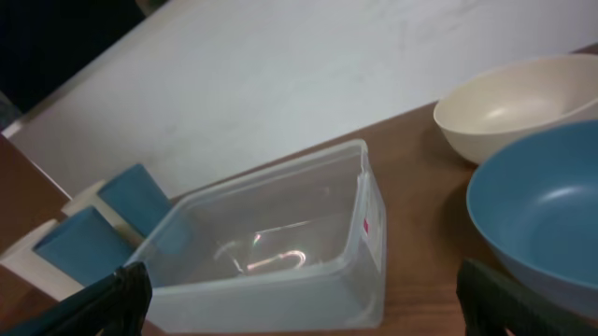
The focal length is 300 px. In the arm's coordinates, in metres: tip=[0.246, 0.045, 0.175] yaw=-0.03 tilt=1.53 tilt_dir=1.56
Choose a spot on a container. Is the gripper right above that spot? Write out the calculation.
Container: at (279, 291)
Where the gripper would land: below the image
Gap right in the image ≈ -0.072 m
Gap up in the image ≈ 0.104 m
Image right, in the arm's axes = (cos(yaw), sin(yaw)) = (cos(-0.03), sin(-0.03)) = (1.000, -0.030)
Image up, in the arm's axes = (-sin(yaw), cos(yaw)) = (0.030, 1.000)
Move = gap right × image right + gap up × image up = -0.072 × (1.000, -0.030) + 0.104 × (0.030, 1.000) = (-0.069, 0.106) m
Goal = tip + move = (0.246, 0.045) + (-0.069, 0.106) = (0.177, 0.151) m
Length of the move = √((-0.069)² + 0.106²) = 0.126 m
Lined up (within 0.02 m)? 0.126 ≥ 0.02, so no
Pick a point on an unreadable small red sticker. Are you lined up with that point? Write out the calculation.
Unreadable small red sticker: at (365, 225)
Where the gripper would land: below the image
Gap right in the image ≈ 0.010 m
Gap up in the image ≈ 0.144 m
Image right, in the arm's axes = (cos(yaw), sin(yaw)) = (cos(-0.03), sin(-0.03)) = (1.000, -0.030)
Image up, in the arm's axes = (-sin(yaw), cos(yaw)) = (0.030, 1.000)
Move = gap right × image right + gap up × image up = 0.010 × (1.000, -0.030) + 0.144 × (0.030, 1.000) = (0.014, 0.144) m
Goal = tip + move = (0.246, 0.045) + (0.014, 0.144) = (0.260, 0.189) m
Length of the move = √(0.014² + 0.144²) = 0.145 m
Lined up (within 0.02 m)? 0.145 ≥ 0.02, so no
